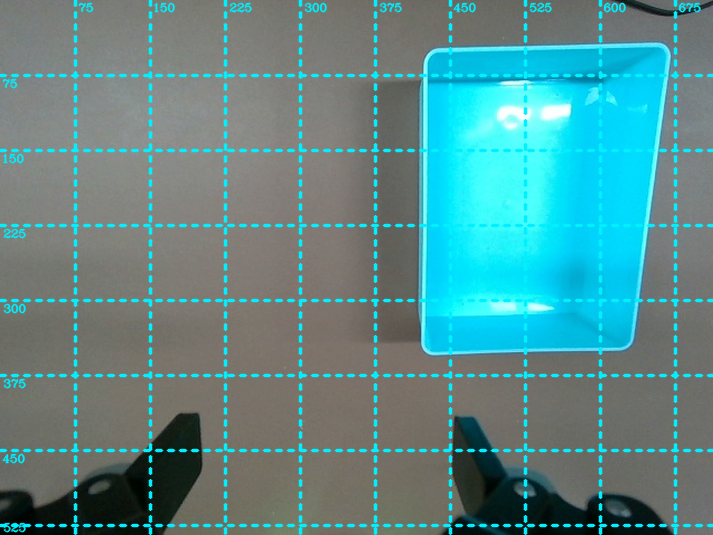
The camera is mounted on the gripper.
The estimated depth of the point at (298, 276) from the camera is 0.571 metres.
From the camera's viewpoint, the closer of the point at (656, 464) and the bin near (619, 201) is the bin near (619, 201).
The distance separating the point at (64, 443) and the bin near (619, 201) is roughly 0.818 metres.
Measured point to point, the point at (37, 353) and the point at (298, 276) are 0.384 metres apart.
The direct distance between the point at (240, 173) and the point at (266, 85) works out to 0.111 metres.
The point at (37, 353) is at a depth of 0.595 metres.
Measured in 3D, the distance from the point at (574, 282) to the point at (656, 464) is 0.321 metres.
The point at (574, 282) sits 0.574 metres from the camera.
